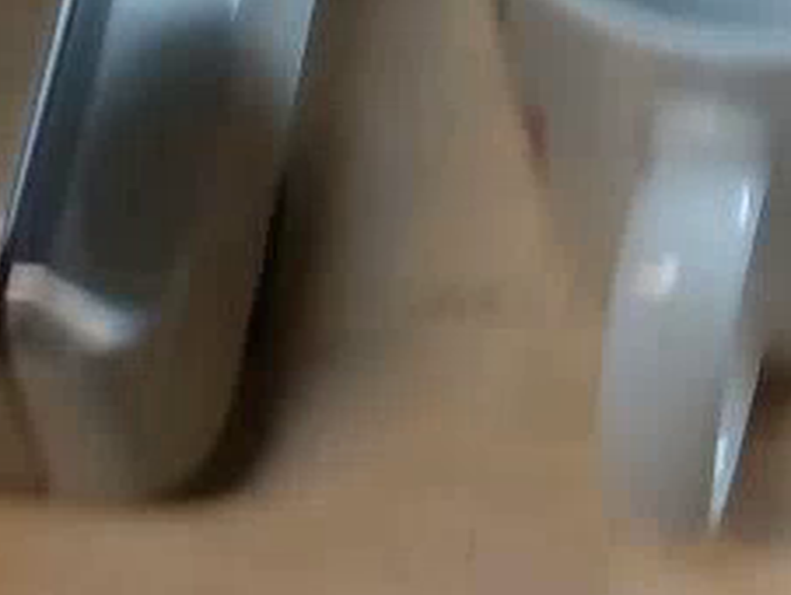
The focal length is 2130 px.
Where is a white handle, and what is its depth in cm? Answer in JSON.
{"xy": [680, 351], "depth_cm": 25.9}
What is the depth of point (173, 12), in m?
0.313
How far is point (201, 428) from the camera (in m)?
0.324
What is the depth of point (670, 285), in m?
0.258
